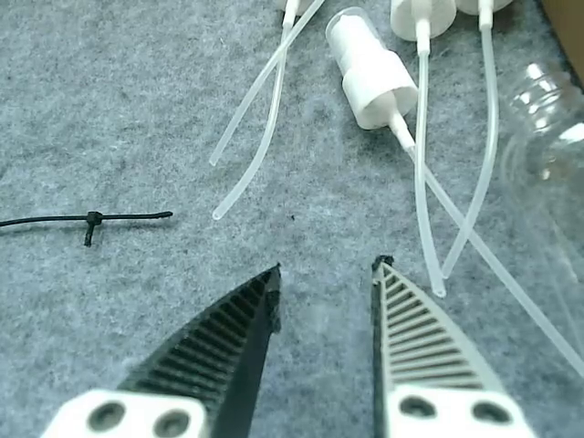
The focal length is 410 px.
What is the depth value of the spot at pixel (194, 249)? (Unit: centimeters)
15.7 cm

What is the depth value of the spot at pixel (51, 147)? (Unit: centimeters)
18.8 cm

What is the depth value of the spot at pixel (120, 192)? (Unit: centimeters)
17.2 cm

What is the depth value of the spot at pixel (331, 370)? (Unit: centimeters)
13.4 cm

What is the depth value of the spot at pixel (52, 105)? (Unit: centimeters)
19.6 cm

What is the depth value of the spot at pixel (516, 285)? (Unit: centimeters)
12.9 cm

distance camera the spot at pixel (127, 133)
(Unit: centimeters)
18.0 cm

